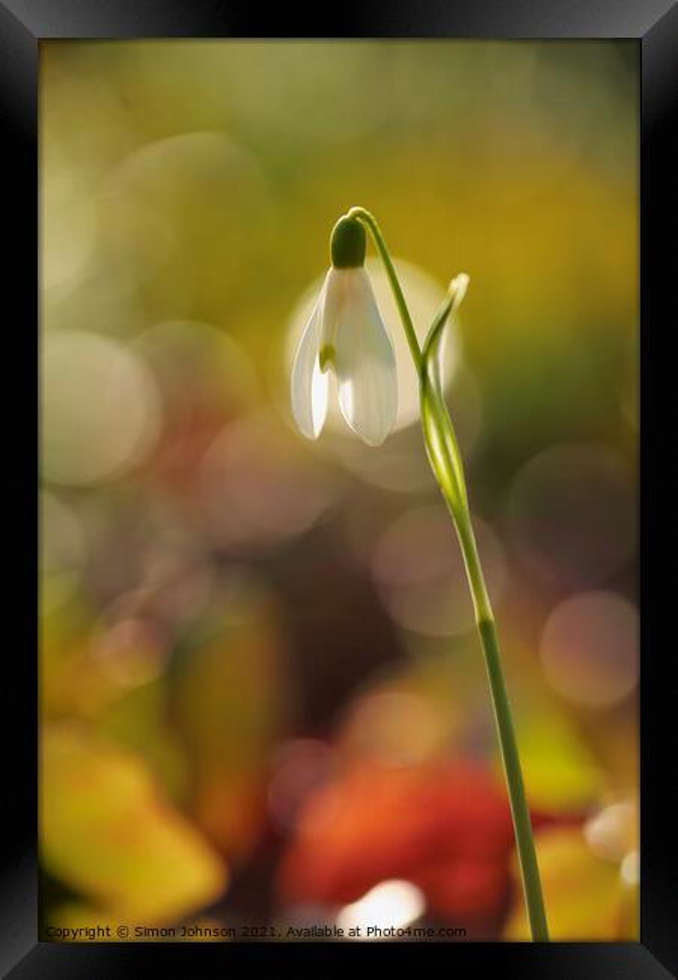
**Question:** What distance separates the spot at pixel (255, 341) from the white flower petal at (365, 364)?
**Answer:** Around 1.1 inches, point to point.

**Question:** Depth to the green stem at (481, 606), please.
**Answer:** About 7.4 inches.

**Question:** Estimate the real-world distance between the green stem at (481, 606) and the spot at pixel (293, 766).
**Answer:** 1.7 inches or so.

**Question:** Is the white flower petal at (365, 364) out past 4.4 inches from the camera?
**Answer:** Yes.

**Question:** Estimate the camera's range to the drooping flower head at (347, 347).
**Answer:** Estimated at 7.5 inches.

